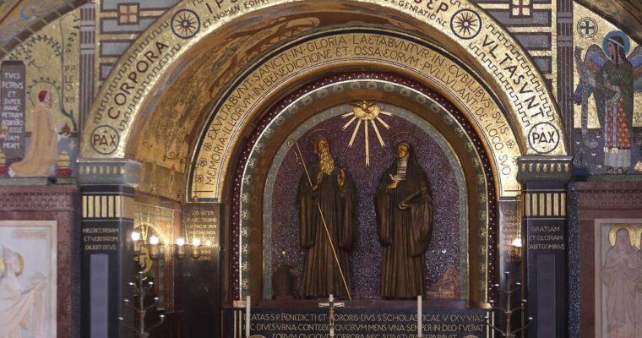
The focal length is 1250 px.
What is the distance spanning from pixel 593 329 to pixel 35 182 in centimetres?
747

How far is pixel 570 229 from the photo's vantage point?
16.0 metres

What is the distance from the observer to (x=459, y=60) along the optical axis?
18.4 m

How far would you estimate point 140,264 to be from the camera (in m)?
17.7

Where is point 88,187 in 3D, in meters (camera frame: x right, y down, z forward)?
(-3.02, 0.24, 16.28)

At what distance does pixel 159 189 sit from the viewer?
18.2 metres

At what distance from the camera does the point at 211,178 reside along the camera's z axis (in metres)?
19.0

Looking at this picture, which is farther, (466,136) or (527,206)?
(466,136)

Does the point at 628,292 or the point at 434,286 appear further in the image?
the point at 434,286

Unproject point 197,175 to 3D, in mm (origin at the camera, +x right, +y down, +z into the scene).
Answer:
(-1881, 96, 19047)

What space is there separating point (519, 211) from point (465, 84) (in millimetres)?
2032

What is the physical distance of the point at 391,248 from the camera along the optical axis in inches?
766

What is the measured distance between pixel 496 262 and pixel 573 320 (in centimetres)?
275

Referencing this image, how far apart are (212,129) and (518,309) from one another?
5349mm

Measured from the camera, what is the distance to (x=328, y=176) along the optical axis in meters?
19.7

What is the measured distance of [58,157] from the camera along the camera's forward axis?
54.1 ft

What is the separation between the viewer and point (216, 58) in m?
18.0

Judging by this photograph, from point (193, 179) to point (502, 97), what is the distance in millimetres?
5346

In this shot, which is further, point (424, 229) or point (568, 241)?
point (424, 229)

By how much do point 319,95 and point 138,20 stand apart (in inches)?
148

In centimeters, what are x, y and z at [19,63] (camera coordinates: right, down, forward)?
(-403, -140, 1670)
